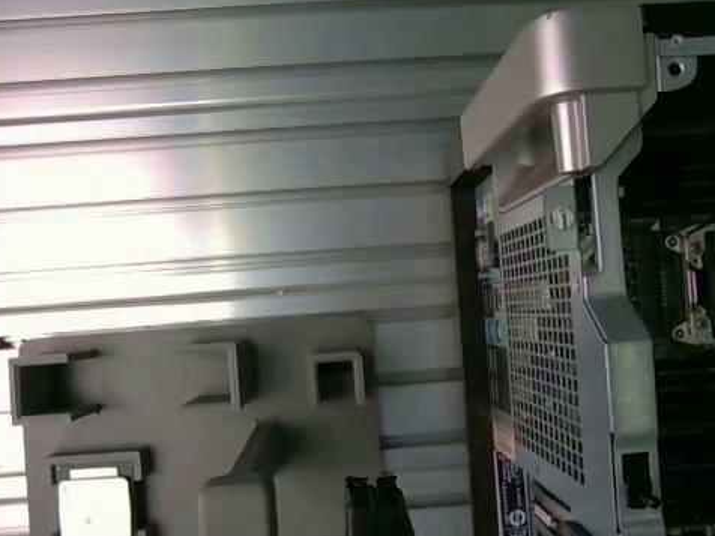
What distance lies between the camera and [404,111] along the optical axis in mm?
384

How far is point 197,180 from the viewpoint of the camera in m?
0.375

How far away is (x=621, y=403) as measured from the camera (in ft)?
0.679

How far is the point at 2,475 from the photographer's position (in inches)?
14.02

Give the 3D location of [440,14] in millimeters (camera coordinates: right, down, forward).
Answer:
(53, -161, 389)

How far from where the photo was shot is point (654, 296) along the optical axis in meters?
0.364

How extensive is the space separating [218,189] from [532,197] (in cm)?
19.6

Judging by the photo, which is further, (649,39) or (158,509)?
(158,509)

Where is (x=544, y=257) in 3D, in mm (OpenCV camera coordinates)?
(82, -4, 263)

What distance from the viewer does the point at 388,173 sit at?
1.250 feet

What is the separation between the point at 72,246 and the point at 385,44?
0.771ft

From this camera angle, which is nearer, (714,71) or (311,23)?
(714,71)

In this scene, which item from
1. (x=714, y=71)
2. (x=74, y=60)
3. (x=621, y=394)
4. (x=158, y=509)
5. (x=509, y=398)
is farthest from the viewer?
(x=74, y=60)

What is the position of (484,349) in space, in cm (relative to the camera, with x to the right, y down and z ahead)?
(7.6, 4.9, 35.9)

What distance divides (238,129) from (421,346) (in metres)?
0.178

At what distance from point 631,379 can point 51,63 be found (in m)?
0.375

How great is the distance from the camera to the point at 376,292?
37.6 centimetres

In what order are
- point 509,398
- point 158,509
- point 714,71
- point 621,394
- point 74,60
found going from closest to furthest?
point 621,394
point 714,71
point 509,398
point 158,509
point 74,60

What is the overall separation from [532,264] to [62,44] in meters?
0.318

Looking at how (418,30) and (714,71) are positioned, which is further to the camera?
(418,30)

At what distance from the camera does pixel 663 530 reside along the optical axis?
20.5 cm

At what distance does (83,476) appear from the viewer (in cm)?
33.9

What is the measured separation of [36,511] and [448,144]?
33.6 centimetres
